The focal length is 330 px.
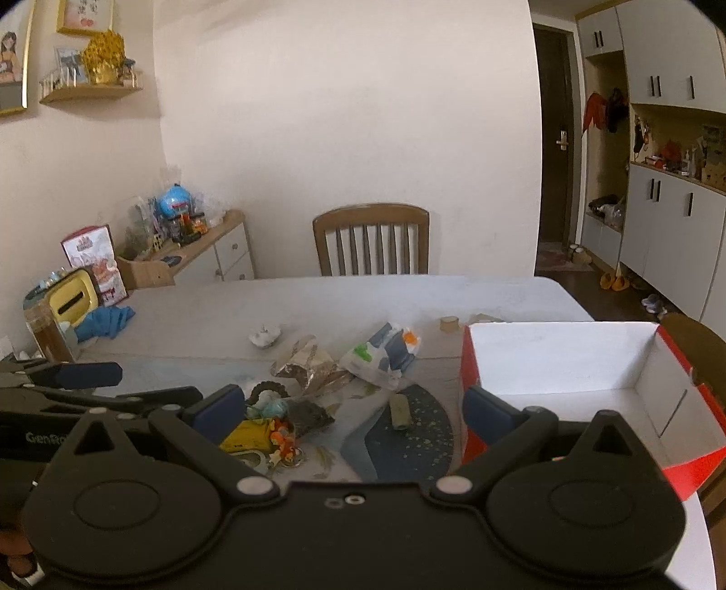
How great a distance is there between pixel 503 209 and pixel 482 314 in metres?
0.94

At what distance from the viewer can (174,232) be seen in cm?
113.9

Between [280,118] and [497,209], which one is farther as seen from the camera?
[497,209]

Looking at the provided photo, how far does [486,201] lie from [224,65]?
1.23 metres

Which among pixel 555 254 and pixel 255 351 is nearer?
pixel 255 351

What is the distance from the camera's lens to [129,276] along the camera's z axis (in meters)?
0.85

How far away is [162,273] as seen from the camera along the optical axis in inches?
33.28

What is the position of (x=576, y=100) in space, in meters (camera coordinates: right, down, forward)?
(1.943, -1.838, 2.071)

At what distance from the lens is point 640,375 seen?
33.6 cm

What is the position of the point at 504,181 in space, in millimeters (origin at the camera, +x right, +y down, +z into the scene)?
(605, -524, 1214)

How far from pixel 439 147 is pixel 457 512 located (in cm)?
134.4

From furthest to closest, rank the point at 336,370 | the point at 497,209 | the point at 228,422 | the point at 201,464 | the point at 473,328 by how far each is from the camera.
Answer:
1. the point at 497,209
2. the point at 336,370
3. the point at 473,328
4. the point at 228,422
5. the point at 201,464

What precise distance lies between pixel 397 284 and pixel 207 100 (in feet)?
3.82

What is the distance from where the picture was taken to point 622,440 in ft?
0.20

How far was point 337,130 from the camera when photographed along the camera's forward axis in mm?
1178

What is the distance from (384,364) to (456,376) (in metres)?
0.10

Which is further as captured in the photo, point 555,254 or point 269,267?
point 555,254

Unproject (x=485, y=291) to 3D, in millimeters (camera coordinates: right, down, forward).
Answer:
(259, -38, 642)

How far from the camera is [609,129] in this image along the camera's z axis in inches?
79.23

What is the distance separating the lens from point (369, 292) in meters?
0.68

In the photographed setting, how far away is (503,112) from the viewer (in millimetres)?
1073

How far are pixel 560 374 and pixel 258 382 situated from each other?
0.39 m

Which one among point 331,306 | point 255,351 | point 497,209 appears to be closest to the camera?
point 255,351
